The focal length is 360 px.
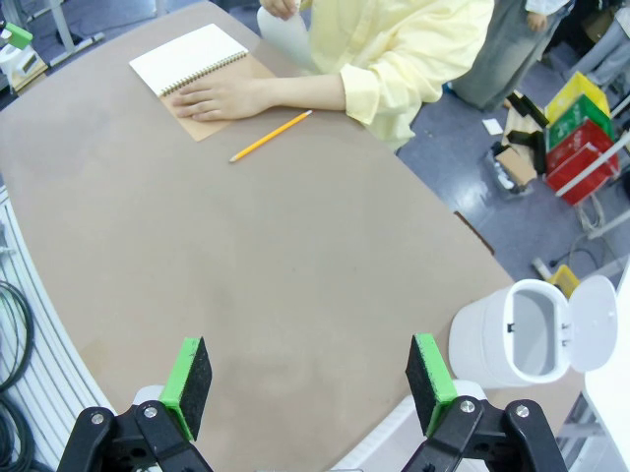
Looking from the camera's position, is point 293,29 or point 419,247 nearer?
point 419,247

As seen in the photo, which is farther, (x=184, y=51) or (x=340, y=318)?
(x=184, y=51)

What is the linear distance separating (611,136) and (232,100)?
2361mm

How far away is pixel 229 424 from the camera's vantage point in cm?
40.7

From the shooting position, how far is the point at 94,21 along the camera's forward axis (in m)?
1.83

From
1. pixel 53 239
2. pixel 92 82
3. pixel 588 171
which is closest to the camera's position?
pixel 53 239

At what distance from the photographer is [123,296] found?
1.451 ft

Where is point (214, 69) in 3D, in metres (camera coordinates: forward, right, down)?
(0.618, -0.198, -0.341)

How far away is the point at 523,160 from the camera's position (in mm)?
1771

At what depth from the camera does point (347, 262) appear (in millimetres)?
518

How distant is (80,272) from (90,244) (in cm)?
4.6

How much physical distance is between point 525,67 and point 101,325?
7.278 ft

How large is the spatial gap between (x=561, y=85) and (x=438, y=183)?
2.18m

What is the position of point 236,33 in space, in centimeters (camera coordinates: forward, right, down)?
(67.5, -17.3, -46.1)

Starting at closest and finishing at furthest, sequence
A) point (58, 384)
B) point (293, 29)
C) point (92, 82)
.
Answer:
point (58, 384)
point (92, 82)
point (293, 29)

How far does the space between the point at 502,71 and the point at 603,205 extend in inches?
50.95

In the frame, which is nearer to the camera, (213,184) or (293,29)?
(213,184)

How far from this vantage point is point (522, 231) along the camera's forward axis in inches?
68.49

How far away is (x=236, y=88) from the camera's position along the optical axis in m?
0.56

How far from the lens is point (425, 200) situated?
0.58 m

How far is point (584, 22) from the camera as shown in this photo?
7.632 ft

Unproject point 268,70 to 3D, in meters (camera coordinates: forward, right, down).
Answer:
(0.639, -0.094, -0.341)

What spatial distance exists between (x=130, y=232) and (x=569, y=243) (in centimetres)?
223.3
